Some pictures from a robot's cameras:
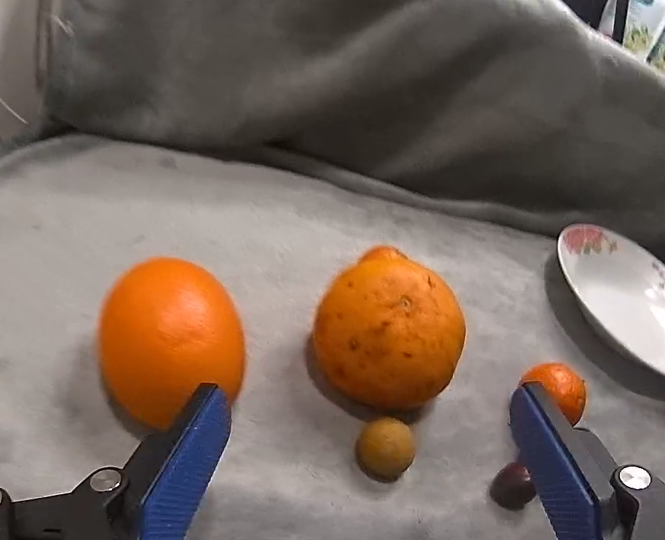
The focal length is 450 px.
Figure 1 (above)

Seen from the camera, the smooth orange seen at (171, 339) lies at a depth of 15.5 cm.
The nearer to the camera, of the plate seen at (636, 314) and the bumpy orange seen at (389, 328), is the bumpy orange.
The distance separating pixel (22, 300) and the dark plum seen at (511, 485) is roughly 26.1 cm.
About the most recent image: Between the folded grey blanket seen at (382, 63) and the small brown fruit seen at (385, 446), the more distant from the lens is the folded grey blanket.
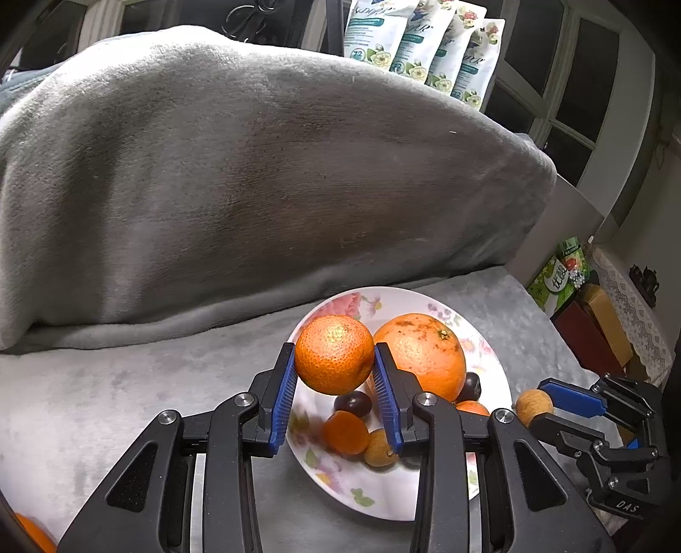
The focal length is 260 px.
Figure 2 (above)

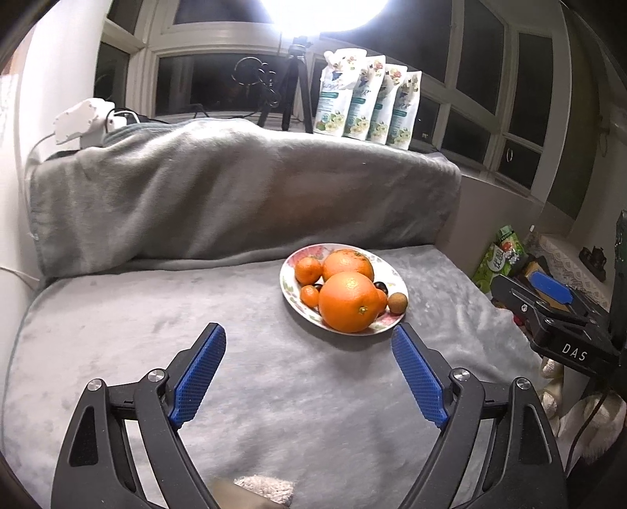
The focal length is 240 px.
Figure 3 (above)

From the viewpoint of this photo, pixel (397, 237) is 46.5 cm away.
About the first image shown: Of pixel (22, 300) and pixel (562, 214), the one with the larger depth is pixel (562, 214).
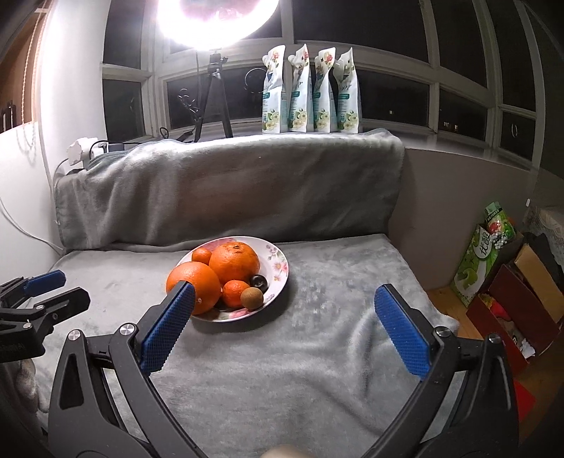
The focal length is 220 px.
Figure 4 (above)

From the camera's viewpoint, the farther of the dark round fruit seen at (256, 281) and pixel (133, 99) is pixel (133, 99).
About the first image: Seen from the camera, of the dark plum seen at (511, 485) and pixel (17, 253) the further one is pixel (17, 253).
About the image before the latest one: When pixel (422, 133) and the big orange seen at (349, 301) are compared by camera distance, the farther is pixel (422, 133).
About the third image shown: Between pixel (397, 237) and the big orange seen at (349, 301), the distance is 29.4 cm.
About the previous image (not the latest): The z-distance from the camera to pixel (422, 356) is 8.5 cm.
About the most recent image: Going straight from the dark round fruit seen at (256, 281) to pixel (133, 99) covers 110.0 cm.
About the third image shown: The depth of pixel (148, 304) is 26.5 cm.
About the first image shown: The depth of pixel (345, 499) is 17.0 cm.
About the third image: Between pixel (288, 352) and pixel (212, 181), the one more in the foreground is pixel (288, 352).
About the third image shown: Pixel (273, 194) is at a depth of 32.5 cm.
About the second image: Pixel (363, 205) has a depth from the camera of 17.9 cm.
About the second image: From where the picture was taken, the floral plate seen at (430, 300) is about 22.1 cm away.
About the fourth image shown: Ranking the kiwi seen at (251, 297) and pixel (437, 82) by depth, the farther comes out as pixel (437, 82).
